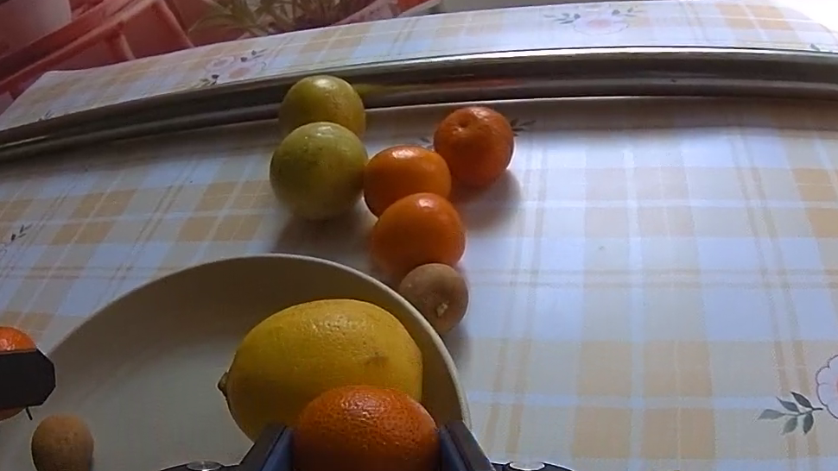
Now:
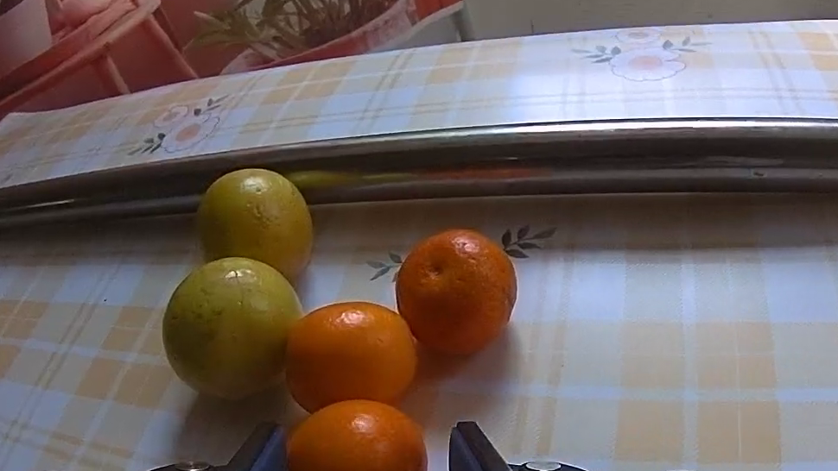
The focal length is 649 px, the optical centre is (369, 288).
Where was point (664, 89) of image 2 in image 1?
[612, 40]
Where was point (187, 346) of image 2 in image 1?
[295, 173]
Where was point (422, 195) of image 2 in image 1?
[442, 100]
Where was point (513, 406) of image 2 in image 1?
[516, 214]
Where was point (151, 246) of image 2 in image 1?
[226, 145]
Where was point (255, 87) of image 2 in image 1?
[291, 42]
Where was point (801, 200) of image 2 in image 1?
[707, 102]
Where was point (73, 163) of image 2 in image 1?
[133, 99]
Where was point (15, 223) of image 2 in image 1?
[91, 139]
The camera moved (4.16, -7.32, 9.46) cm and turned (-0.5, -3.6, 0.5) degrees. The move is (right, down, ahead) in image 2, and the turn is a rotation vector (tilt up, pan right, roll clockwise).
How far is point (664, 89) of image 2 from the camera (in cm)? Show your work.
Same point in image 1: (612, 40)
Lens distortion: too large to triangulate
Depth by eye ≈ 27.5 cm
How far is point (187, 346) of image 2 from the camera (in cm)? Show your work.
Same point in image 1: (295, 173)
Lens distortion: small
Without the rotation = (295, 173) rotated by (0.5, 3.6, -0.5) degrees = (335, 168)
Parallax in y = 168 - 346 = -178 px
Pixels from centre = 168 - 288 = -120 px
Depth = (focal length * move down - pixels from centre * move ahead) / parallax = (649 * (-7.32) - (-120) * 9.46) / (-178) = (-4750.68 - (-1135.2)) / (-178) = -3615.48 / (-178) = 20.3 cm
